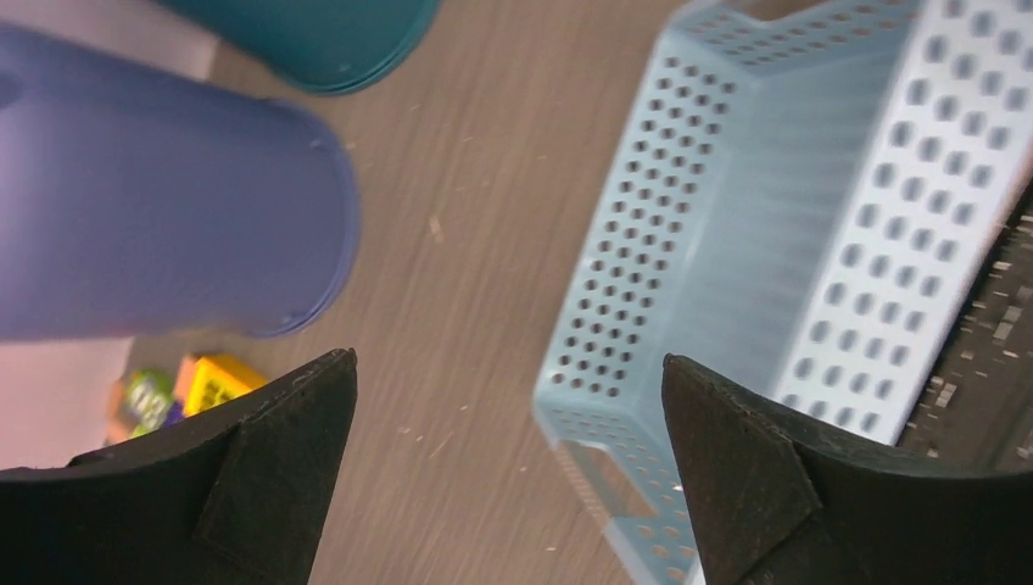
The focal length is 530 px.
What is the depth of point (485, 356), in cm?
45.8
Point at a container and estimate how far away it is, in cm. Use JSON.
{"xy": [180, 198], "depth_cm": 34.4}
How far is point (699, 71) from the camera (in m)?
0.35
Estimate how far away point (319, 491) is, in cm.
12.2
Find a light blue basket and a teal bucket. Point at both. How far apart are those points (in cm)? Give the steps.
Light blue basket: at (802, 92), depth: about 32.0 cm
Teal bucket: at (331, 43), depth: about 42.5 cm
Difference across the image: about 33.5 cm
Depth difference = 42.5 - 32.0 = 10.5 cm
Distance = sqrt(difference across the image^2 + depth difference^2) = sqrt(33.5^2 + 10.5^2) = 35.1 cm
